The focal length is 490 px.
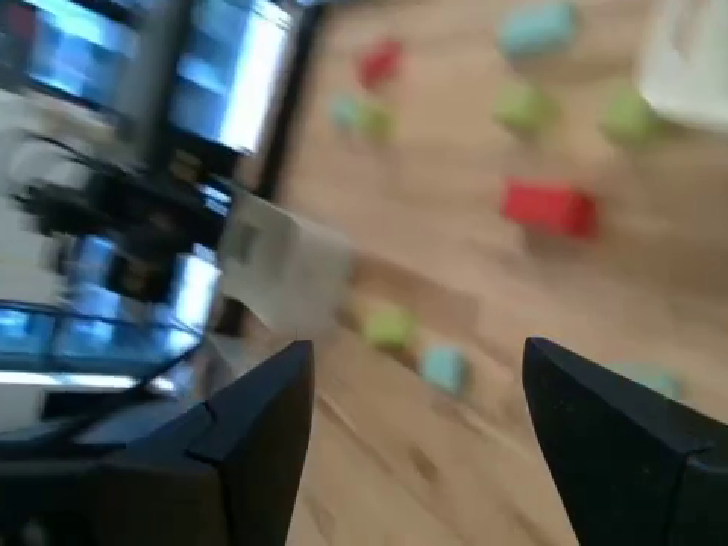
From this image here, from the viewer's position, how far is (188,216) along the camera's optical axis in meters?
0.573

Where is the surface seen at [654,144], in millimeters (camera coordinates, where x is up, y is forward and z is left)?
(85, 319, -193)

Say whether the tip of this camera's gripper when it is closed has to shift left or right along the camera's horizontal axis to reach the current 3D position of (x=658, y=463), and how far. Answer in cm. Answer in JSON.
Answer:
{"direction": "right", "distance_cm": 2.4}

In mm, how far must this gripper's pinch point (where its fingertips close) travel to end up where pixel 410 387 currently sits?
362

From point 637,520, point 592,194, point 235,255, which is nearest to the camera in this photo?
point 637,520

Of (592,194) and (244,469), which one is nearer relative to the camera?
(244,469)

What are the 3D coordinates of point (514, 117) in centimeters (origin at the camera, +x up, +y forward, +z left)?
(11.9, 37.4, -11.6)

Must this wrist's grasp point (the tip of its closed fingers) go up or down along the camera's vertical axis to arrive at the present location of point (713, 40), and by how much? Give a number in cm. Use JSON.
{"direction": "up", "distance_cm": 14.8}

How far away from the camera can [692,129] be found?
0.992 feet

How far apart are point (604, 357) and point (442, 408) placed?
0.495 feet

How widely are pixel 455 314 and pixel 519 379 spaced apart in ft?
0.276

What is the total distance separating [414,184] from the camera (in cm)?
50.6

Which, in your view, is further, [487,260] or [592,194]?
[487,260]

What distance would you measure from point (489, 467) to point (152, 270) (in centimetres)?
39.6

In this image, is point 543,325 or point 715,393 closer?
point 715,393

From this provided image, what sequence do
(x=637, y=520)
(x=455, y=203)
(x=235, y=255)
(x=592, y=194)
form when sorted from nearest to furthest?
1. (x=637, y=520)
2. (x=592, y=194)
3. (x=455, y=203)
4. (x=235, y=255)

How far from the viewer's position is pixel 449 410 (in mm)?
417

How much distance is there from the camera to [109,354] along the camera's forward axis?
3219 mm

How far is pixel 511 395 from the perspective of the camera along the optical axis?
37.1 cm

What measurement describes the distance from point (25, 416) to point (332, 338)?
3.249 metres

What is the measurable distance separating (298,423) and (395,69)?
0.550 m

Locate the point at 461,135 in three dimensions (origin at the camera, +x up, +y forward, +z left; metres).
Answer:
(0.130, 0.464, -0.093)

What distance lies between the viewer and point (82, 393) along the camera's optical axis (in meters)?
3.167

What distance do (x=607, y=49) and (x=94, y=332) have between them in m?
3.387

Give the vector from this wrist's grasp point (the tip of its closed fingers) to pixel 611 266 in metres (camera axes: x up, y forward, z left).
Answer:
(0.023, 0.219, -0.154)

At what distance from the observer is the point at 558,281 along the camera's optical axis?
35.7 centimetres

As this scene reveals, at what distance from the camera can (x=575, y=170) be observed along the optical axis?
36.2cm
